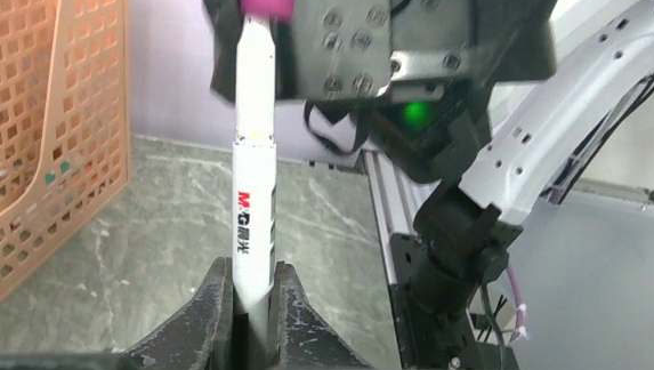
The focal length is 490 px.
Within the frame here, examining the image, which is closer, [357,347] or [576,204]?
[357,347]

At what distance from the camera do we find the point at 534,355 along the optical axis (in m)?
0.523

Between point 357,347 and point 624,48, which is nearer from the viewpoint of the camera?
point 624,48

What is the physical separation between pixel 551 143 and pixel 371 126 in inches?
7.22

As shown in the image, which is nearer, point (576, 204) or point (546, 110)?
point (546, 110)

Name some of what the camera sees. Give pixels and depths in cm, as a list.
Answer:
- silvery-white pen (253, 201): 10.6 cm

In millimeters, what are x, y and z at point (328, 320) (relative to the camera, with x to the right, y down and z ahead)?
(1, 138, 498)

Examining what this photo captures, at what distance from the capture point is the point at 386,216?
25.83 inches

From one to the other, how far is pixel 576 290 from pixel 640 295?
0.311ft

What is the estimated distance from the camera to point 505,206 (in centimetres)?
43.6

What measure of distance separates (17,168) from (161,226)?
0.167 metres

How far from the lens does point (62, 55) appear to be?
1.307ft

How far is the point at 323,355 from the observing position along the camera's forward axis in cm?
7.7

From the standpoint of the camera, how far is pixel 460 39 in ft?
0.571

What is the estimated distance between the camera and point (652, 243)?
0.762 metres

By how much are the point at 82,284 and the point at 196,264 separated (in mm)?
115

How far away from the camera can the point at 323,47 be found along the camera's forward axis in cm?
16.7

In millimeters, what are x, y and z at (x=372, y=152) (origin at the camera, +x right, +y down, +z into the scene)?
(69, -49, 779)
